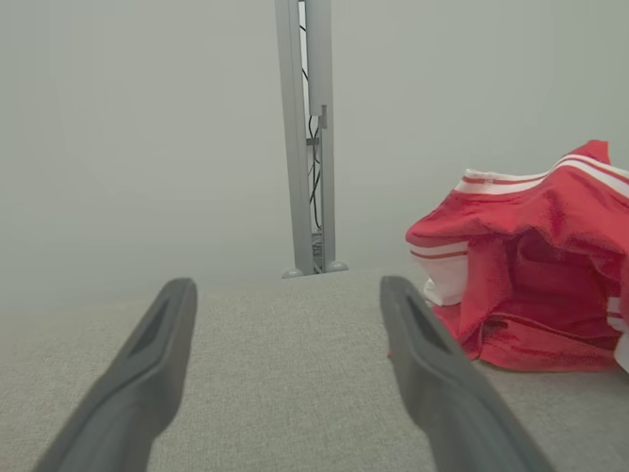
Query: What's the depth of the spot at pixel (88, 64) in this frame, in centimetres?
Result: 60.3 cm
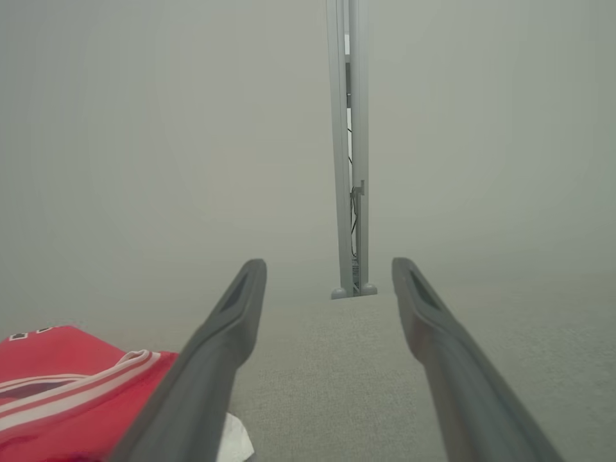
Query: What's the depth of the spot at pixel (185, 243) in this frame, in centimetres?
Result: 69.6 cm
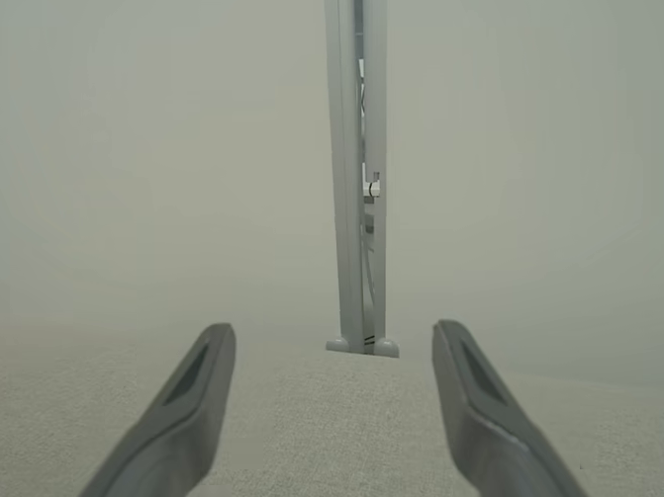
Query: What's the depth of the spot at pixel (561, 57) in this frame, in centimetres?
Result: 57.8 cm
